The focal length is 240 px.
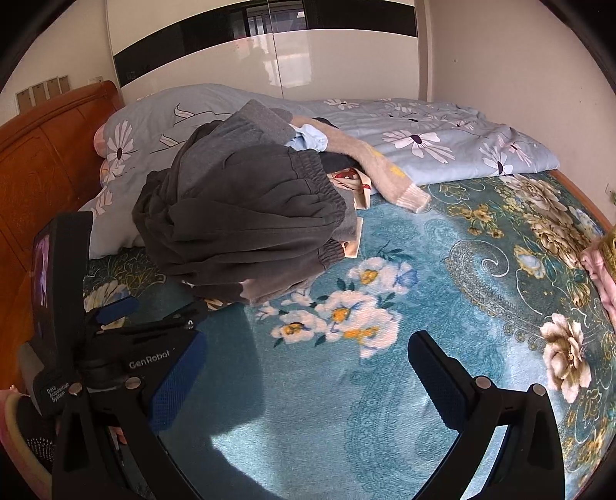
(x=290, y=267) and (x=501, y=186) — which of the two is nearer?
(x=290, y=267)

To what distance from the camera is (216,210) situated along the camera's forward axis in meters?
0.31

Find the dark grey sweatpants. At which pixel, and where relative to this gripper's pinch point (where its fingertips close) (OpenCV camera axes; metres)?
(239, 227), offset (-0.089, -0.084, 0.165)

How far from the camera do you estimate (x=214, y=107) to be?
63.2 cm

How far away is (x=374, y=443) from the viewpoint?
19.2 cm

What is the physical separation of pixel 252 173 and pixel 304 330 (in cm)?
23.3

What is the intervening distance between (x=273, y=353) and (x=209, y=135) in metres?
0.38

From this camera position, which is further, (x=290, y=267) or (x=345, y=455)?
(x=290, y=267)

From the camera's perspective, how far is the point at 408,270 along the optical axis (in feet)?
1.12

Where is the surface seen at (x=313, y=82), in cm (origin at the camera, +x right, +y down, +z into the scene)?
(4.6, -120.8, 122.4)

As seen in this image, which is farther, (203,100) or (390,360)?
(203,100)

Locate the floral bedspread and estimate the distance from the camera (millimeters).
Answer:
[308, 403], 237 millimeters

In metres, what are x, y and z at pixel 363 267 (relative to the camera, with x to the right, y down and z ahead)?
(0.087, 0.005, 0.358)

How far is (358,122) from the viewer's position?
0.72m

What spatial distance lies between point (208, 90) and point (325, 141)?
1.995 ft

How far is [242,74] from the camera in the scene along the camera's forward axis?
3.610 ft

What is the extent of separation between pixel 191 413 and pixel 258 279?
205mm

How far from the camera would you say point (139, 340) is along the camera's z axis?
0.344 ft

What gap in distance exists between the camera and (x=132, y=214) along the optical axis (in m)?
0.44
